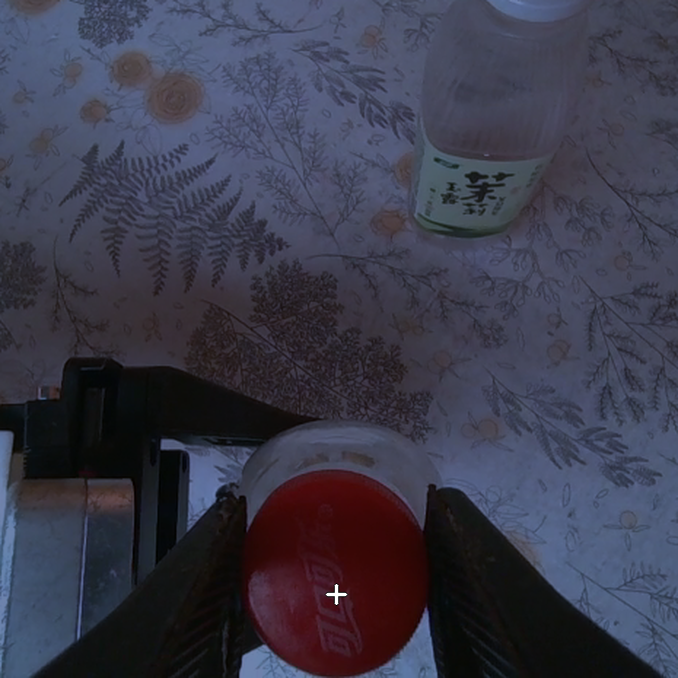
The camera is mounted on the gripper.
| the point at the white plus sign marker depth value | 3.3 inches |
